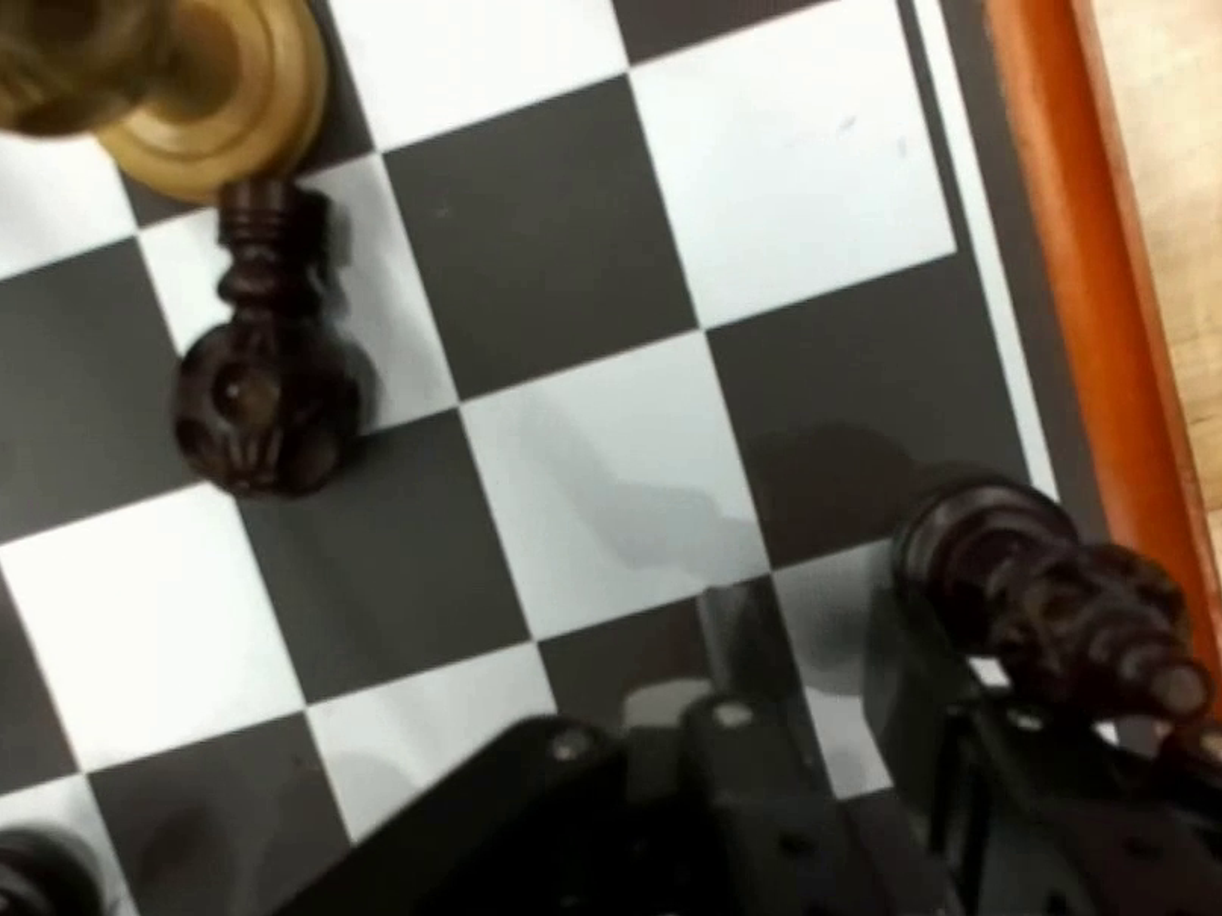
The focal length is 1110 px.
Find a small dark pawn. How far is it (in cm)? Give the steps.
Position in the image: (264, 391)
Opposite edges: (267, 179), (267, 492)
Size in pixels = 492 - 179 = 313 px
Real size ≈ 4.4 cm
Distance = focal length · real size / size in pixels = 1110 · 4.4 / 313 = 15.6 cm
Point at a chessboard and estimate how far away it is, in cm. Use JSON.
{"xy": [701, 308], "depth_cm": 17.0}
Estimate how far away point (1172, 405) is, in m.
0.175
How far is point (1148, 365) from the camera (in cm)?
17.4
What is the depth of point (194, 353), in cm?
15.4
